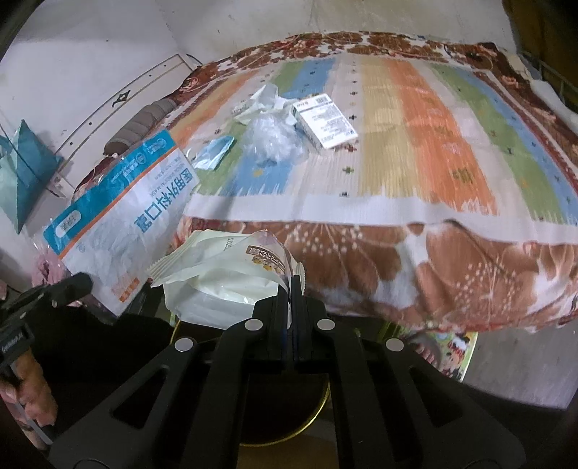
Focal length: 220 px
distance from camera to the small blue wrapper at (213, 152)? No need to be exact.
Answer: Roughly 41 centimeters.
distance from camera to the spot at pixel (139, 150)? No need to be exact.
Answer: Roughly 17 centimeters.
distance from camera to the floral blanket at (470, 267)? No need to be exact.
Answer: Roughly 19 centimeters.
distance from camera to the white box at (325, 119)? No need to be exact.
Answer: Roughly 32 centimeters.
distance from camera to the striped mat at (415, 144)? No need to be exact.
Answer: Roughly 31 centimeters.
